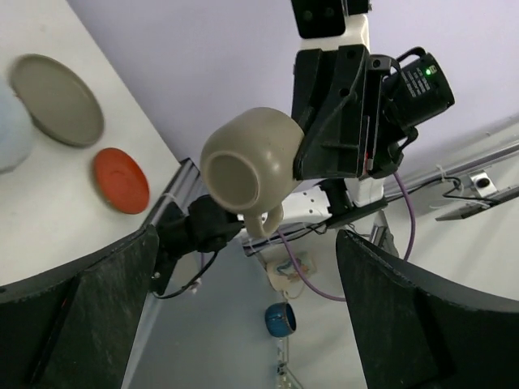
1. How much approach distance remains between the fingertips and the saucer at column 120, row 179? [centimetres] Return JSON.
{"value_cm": 27.2}
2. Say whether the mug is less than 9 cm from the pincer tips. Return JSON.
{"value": true}
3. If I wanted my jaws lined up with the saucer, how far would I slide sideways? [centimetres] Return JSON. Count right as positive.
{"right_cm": -22.7}
